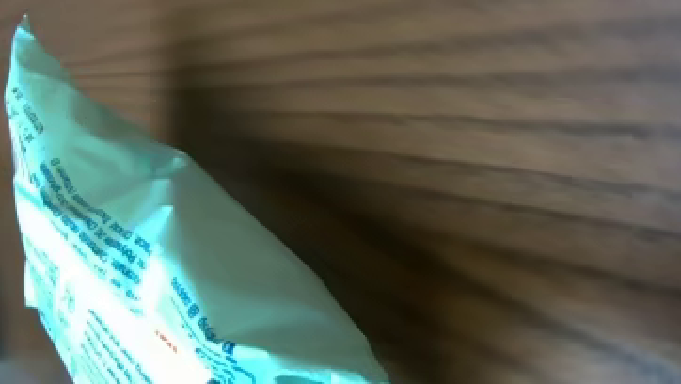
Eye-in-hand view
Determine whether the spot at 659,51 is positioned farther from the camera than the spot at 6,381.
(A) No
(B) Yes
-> (A)
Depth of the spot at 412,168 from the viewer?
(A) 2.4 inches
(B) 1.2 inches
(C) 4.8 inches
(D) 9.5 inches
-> (C)
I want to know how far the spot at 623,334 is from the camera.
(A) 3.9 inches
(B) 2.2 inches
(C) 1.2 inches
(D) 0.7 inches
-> (A)
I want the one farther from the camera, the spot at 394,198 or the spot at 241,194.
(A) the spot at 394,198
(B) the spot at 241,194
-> (B)
